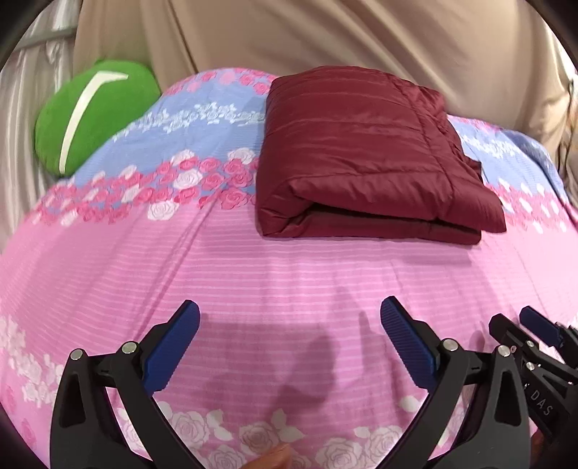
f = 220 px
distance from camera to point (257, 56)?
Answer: 36.4 cm.
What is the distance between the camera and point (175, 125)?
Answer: 33.0 cm.
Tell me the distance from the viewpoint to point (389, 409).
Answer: 8.6 cm.
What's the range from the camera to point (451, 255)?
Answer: 16.5 cm.
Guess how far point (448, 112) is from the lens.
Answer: 40.9 cm.
